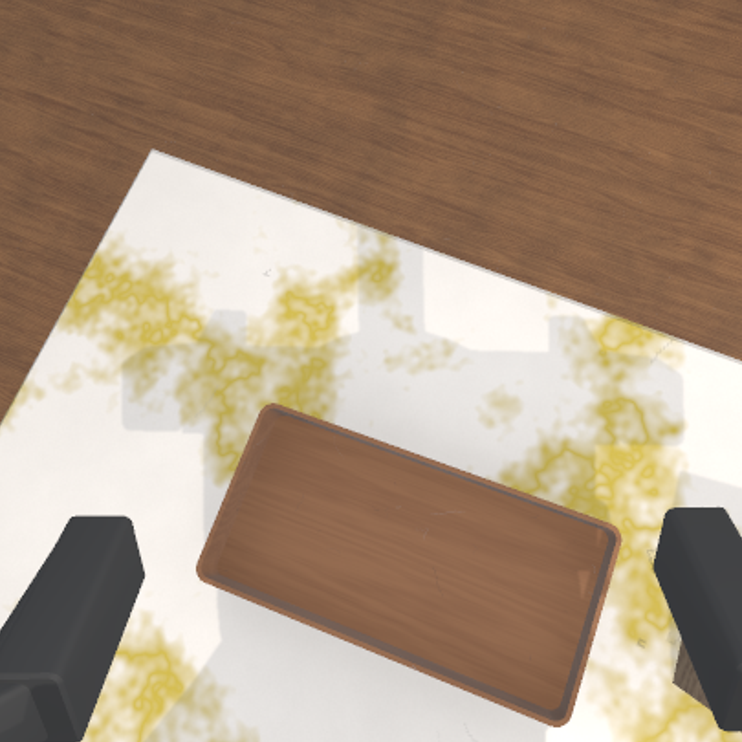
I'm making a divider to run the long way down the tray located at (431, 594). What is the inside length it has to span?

Roughly 11.4 cm.

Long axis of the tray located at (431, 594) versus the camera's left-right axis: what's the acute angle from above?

Roughly 21 deg.

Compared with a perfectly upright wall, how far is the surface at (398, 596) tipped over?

Roughly 90 deg.

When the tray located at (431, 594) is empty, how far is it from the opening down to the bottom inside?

Roughly 1.4 cm.

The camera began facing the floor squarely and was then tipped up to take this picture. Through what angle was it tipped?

Roughly 16 deg.

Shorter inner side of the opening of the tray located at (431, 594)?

Roughly 5.5 cm.

